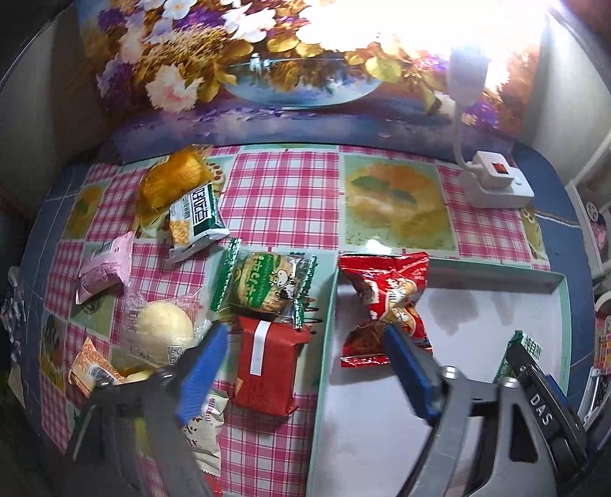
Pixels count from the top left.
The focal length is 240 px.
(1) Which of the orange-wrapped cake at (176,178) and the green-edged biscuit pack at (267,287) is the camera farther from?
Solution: The orange-wrapped cake sits farther back.
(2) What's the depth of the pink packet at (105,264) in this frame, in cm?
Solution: Maybe 18.5 cm.
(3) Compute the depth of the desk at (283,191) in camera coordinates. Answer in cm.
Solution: Somewhere near 23.5 cm.
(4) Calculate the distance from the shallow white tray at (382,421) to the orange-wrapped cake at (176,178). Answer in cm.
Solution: It's about 30.6 cm.
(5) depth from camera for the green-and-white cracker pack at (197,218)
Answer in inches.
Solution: It's 7.9 in away.
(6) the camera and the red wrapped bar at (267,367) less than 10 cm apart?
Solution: No.
